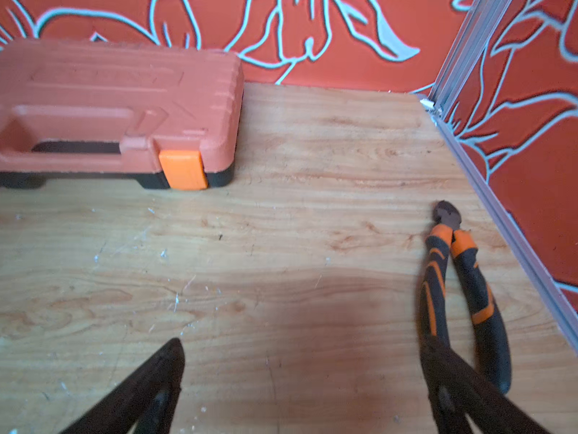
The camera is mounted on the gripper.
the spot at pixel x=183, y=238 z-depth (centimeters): 22
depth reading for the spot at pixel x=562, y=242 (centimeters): 24
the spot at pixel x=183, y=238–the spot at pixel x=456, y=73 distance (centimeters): 49
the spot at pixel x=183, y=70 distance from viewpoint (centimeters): 29
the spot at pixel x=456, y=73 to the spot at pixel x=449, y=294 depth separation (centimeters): 19
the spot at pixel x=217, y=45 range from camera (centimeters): 40
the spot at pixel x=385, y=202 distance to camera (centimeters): 26
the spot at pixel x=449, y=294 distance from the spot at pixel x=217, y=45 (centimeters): 45
